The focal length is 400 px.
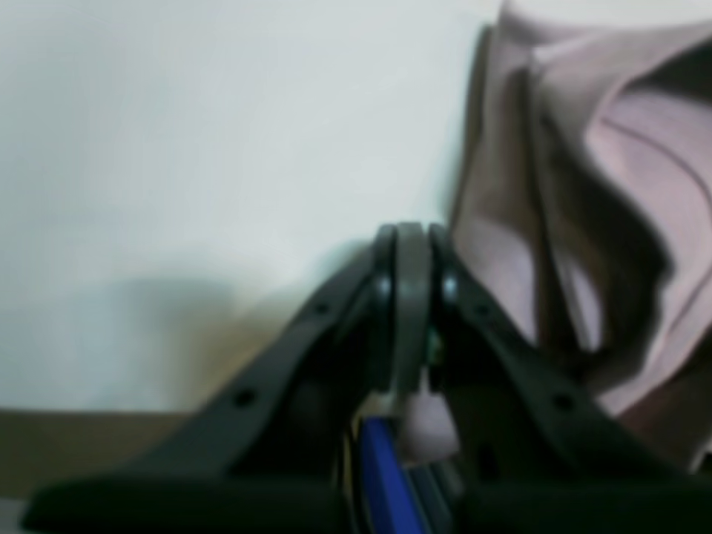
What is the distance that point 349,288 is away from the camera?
0.09 meters

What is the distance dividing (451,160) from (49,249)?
0.397ft

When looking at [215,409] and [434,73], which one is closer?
[215,409]

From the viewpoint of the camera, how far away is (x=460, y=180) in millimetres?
135

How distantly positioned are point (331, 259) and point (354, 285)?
0.05 m

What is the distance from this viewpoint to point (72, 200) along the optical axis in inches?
4.62

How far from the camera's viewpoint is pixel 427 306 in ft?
0.31

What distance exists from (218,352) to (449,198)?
0.319 feet

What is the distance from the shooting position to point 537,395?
6.1 cm

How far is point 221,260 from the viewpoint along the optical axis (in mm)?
132

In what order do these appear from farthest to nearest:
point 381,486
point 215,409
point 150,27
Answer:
1. point 381,486
2. point 150,27
3. point 215,409

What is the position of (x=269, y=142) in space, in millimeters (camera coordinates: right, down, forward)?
(-24, -35, 119)

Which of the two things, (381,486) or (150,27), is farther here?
(381,486)

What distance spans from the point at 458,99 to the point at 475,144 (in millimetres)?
16

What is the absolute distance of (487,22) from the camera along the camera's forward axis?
119mm

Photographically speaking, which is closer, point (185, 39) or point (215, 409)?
point (215, 409)

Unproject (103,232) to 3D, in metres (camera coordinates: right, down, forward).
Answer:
(-0.070, -0.010, 0.122)

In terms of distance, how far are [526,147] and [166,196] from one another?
0.361ft

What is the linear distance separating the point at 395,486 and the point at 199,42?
1.163 ft

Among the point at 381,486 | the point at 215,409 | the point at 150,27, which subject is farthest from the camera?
the point at 381,486

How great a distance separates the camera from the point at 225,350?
0.15m

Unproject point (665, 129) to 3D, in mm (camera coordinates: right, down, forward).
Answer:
(111, -50, 132)

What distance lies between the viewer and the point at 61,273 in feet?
0.41
